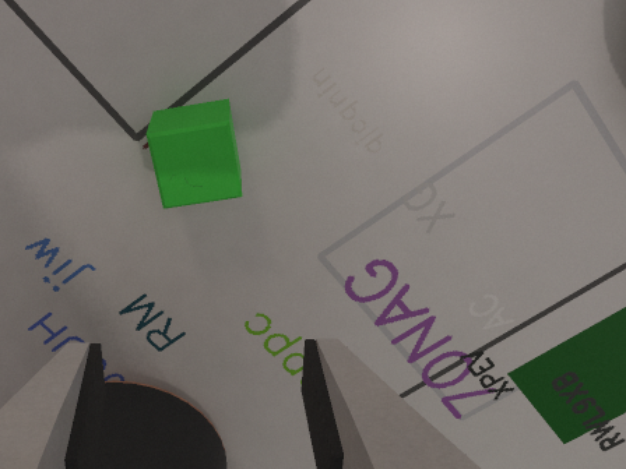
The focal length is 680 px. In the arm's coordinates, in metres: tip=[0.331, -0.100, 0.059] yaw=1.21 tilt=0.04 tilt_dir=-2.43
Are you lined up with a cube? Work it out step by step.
Cube: pixel (194, 154)
Going straight down, the gripper lands at: (211, 184)
Offset right in the image ≈ -0.004 m
Offset up in the image ≈ 0.008 m
Image right, in the arm's axes = (cos(yaw), sin(yaw)) = (cos(1.21), sin(1.21)) = (0.353, 0.936)
Image up, in the arm's axes = (-sin(yaw), cos(yaw)) = (-0.936, 0.353)
Move = offset right × image right + offset up × image up = -0.004 × (0.353, 0.936) + 0.008 × (-0.936, 0.353) = (-0.009, -0.001) m
Goal = tip + move = (0.331, -0.100) + (-0.009, -0.001) = (0.322, -0.101) m
Distance to move = √((-0.009)² + (-0.001)²) = 0.009 m
Lined up (within 0.02 m)? 0.009 < 0.02, so yes
